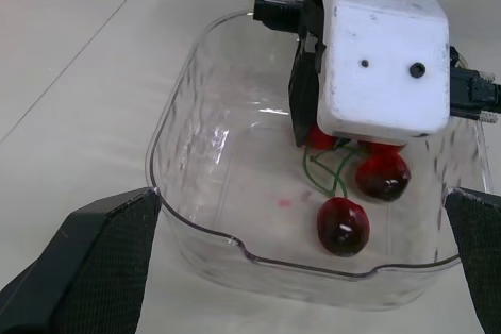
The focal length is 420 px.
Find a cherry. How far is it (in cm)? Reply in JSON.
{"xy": [343, 223], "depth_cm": 22.9}
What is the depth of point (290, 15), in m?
0.229
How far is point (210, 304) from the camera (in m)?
0.219
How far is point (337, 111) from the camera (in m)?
0.143
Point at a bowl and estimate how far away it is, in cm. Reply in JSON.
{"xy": [240, 202], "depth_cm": 25.7}
